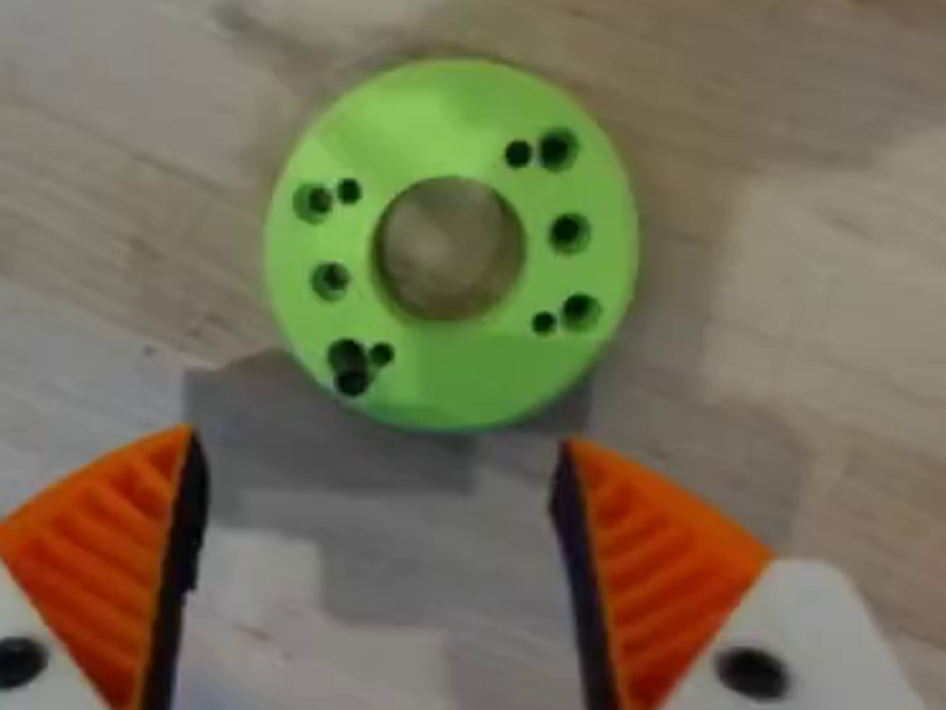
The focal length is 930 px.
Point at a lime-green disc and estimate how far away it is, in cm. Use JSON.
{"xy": [446, 118], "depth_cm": 21.4}
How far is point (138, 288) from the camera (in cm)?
25.1
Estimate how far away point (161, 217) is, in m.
0.246
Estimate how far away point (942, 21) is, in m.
0.217
